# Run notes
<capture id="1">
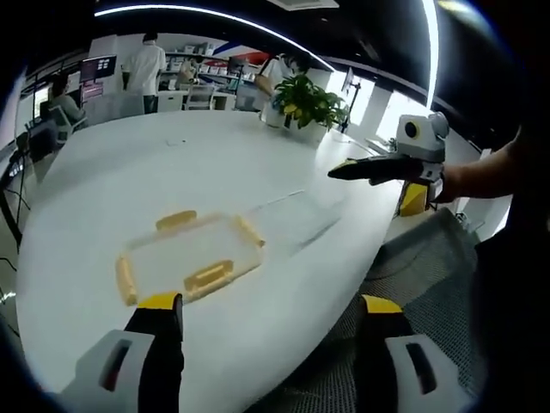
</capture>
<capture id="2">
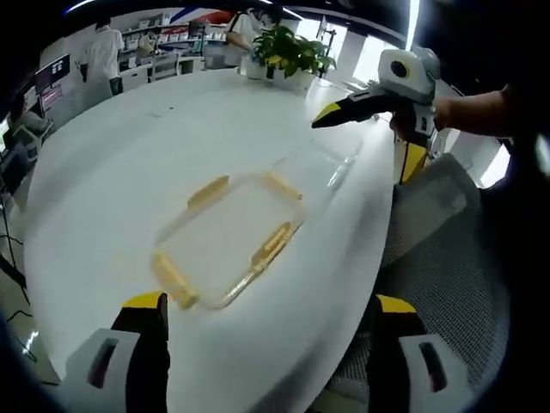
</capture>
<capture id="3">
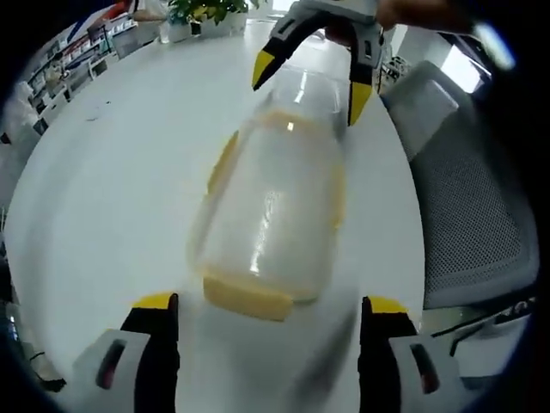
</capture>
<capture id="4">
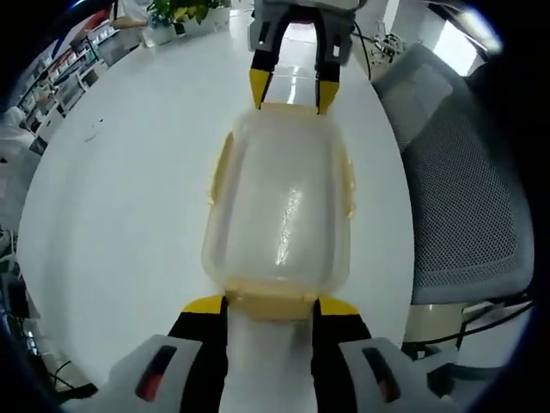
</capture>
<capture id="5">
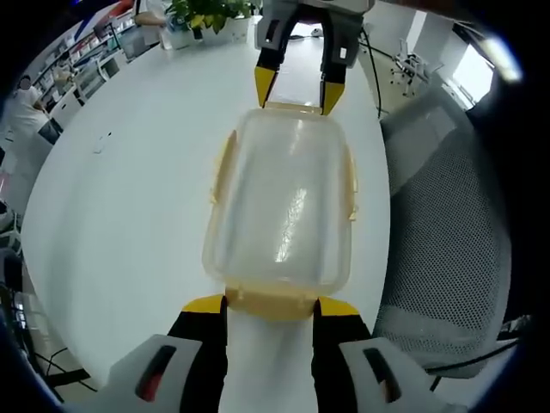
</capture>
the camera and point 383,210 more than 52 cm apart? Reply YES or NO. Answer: NO
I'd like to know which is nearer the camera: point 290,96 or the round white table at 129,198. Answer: the round white table at 129,198
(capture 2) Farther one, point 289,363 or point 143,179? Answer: point 143,179
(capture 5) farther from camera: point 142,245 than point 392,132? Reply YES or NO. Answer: NO
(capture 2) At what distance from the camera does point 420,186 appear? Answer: approximately 29.9 cm
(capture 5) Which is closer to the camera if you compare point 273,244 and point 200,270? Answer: point 273,244
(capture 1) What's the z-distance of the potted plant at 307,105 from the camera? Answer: approximately 71.3 cm
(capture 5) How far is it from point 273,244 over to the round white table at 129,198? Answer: approximately 23.8 cm
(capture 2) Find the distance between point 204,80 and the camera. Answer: approximately 66.5 cm
